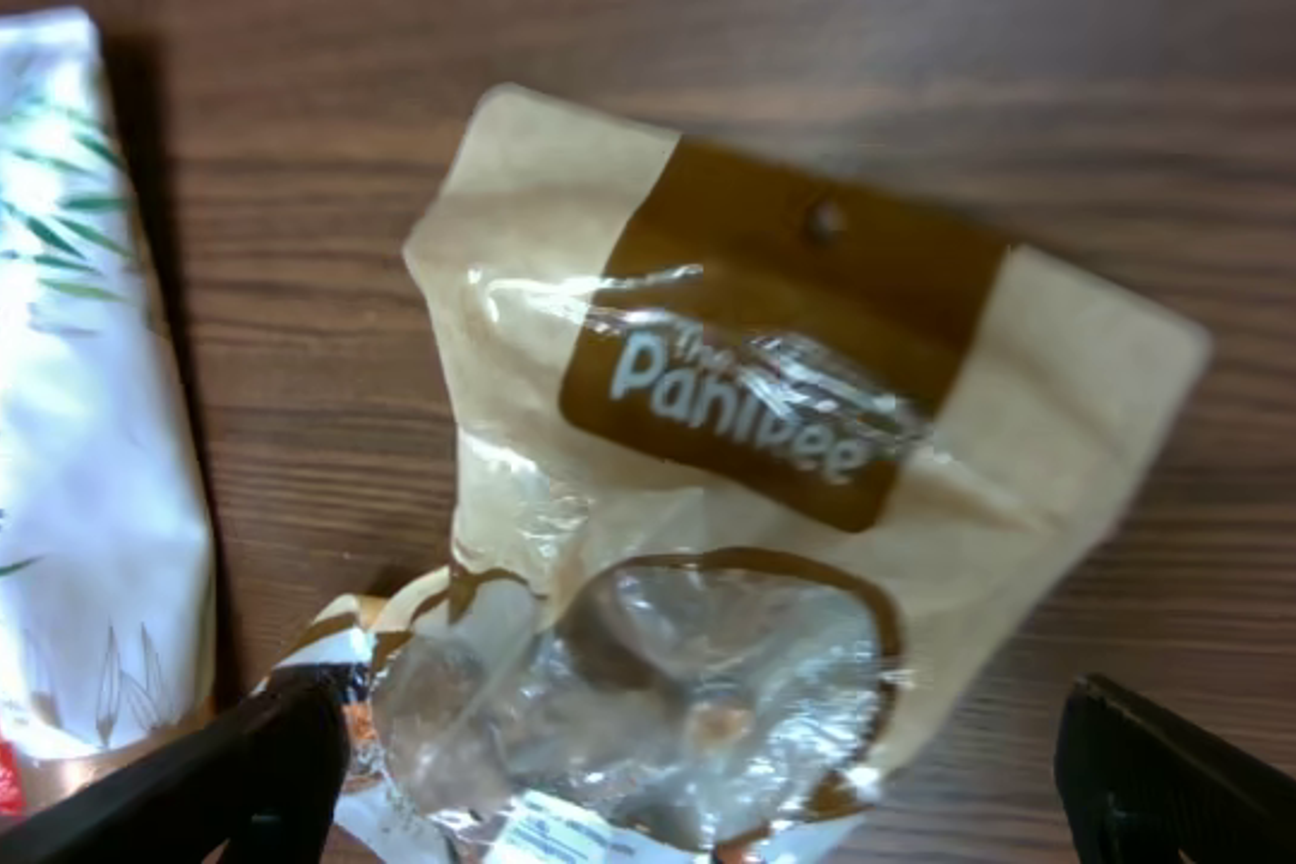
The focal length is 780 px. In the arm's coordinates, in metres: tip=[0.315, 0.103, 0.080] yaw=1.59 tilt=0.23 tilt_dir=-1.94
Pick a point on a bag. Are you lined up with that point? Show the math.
Bag: pixel (752, 457)
Where the gripper would land: (760, 512)
Gap right in the image ≈ -0.002 m
Gap up in the image ≈ 0.011 m
Image right, in the arm's axes = (cos(yaw), sin(yaw)) = (cos(1.59), sin(1.59)) = (-0.019, 1.000)
Image up, in the arm's axes = (-sin(yaw), cos(yaw)) = (-1.000, -0.019)
Move = gap right × image right + gap up × image up = -0.002 × (-0.019, 1.000) + 0.011 × (-1.000, -0.019) = (-0.011, -0.002) m
New position = tip + move = (0.315, 0.103) + (-0.011, -0.002) = (0.304, 0.101) m
Distance to move = √((-0.011)² + (-0.002)²) = 0.011 m
Lined up (within 0.02 m)? 0.011 < 0.02, so yes
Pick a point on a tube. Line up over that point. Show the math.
Tube: pixel (56, 411)
Where the gripper would land: (760, 512)
Gap right in the image ≈ -0.175 m
Gap up in the image ≈ 0.005 m
Image right, in the arm's axes = (cos(yaw), sin(yaw)) = (cos(1.59), sin(1.59)) = (-0.019, 1.000)
Image up, in the arm's axes = (-sin(yaw), cos(yaw)) = (-1.000, -0.019)
Move = gap right × image right + gap up × image up = -0.175 × (-0.019, 1.000) + 0.005 × (-1.000, -0.019) = (-0.002, -0.175) m
New position = tip + move = (0.315, 0.103) + (-0.002, -0.175) = (0.313, -0.072) m
Distance to move = √((-0.002)² + (-0.175)²) = 0.175 m
Lined up before moving (within 0.02 m)? 0.175 ≥ 0.02, so no
